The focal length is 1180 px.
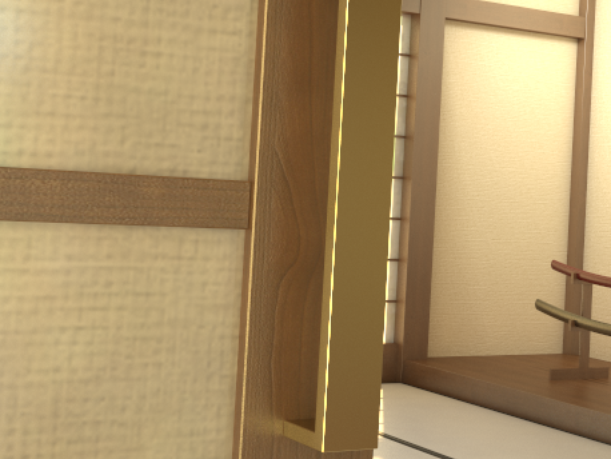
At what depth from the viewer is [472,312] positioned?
7566 millimetres

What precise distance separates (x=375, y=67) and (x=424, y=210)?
6550mm

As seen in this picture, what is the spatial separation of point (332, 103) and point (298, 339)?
0.15 meters

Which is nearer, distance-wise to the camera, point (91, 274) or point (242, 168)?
point (91, 274)

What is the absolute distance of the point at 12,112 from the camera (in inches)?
25.8

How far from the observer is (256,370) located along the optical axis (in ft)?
2.42

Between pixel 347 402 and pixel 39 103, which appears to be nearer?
pixel 39 103

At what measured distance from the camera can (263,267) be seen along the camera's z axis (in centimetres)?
74

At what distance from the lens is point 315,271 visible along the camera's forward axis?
0.75 metres

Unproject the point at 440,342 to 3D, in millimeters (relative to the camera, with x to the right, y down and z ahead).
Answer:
(836, 693, 7444)

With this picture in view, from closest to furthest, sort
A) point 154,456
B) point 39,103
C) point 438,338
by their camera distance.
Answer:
1. point 39,103
2. point 154,456
3. point 438,338

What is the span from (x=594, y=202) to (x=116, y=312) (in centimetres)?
744

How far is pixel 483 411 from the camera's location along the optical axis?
6400mm

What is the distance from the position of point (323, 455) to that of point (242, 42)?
27 centimetres

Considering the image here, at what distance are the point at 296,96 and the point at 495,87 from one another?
6977 millimetres

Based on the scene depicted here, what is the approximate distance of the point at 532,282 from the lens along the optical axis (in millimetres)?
7815

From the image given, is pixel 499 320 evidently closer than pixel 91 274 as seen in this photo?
No

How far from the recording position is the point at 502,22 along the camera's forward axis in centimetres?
747

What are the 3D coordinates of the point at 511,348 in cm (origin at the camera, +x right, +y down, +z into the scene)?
(132, 76, 775)

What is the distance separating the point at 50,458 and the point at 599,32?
7593mm

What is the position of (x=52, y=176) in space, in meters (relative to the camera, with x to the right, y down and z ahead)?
(-0.14, -0.03, 0.67)

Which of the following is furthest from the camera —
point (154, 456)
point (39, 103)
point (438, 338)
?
point (438, 338)

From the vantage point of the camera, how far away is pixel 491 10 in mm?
7419
